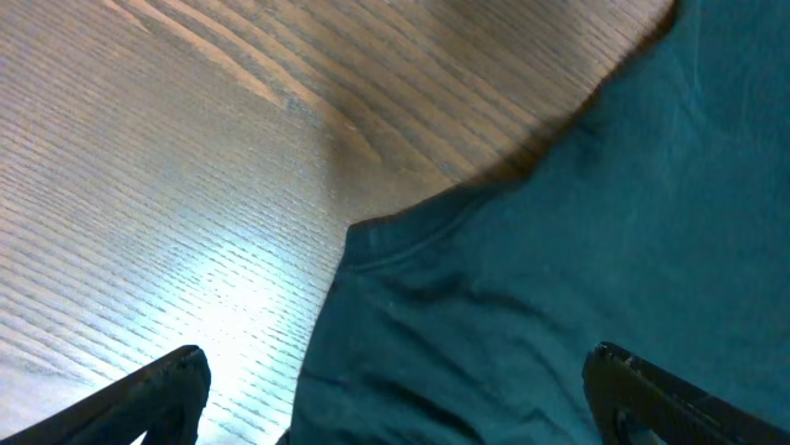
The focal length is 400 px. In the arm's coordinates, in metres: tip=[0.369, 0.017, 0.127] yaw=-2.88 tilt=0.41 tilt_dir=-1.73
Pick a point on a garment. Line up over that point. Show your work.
Garment: pixel (623, 251)
Where the gripper would land: (354, 261)
Gap right in the image ~ 0.171 m
Gap up in the image ~ 0.003 m
Image right, in the arm's axes = (cos(yaw), sin(yaw)) = (cos(-2.88), sin(-2.88)) = (-0.966, -0.259)
Image up, in the arm's axes = (-sin(yaw), cos(yaw)) = (0.259, -0.966)
Move = gap right * image right + gap up * image up = 0.171 * (-0.966, -0.259) + 0.003 * (0.259, -0.966) = (-0.164, -0.047) m
New position = tip + move = (0.369, 0.017) + (-0.164, -0.047) = (0.205, -0.030) m
Length of the move = sqrt((-0.164)**2 + (-0.047)**2) = 0.171 m
Lined up to begin with (within 0.02 m)? 0.171 >= 0.02, so no
